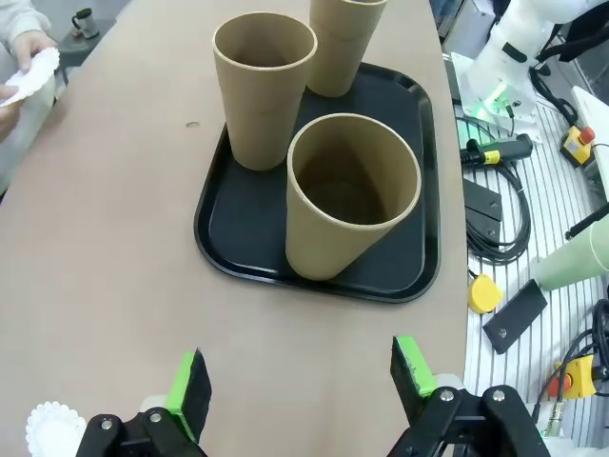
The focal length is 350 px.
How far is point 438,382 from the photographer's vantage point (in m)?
0.101

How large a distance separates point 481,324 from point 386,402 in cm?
28.3

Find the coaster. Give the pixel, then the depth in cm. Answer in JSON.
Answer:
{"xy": [52, 429], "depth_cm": 24.2}

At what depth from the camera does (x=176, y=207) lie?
0.355 m

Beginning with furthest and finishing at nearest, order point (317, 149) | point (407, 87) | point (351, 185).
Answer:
point (407, 87)
point (351, 185)
point (317, 149)

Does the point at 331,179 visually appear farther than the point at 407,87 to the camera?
No

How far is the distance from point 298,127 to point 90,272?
29.3 cm

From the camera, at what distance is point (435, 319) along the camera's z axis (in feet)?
1.128

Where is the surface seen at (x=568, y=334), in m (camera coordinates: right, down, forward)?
(0.515, 0.198, 0.510)

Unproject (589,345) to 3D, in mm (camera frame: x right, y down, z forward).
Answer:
(556, 218, 479)

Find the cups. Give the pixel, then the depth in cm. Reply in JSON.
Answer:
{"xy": [265, 86], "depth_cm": 24.6}

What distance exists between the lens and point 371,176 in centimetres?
26.9

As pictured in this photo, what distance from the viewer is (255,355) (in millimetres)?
308

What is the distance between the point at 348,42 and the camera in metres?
0.345

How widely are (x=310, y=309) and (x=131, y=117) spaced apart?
0.327 metres

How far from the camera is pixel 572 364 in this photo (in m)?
0.442

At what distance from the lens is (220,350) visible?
1.003 feet

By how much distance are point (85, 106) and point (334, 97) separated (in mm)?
351

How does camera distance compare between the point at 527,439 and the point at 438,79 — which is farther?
the point at 438,79
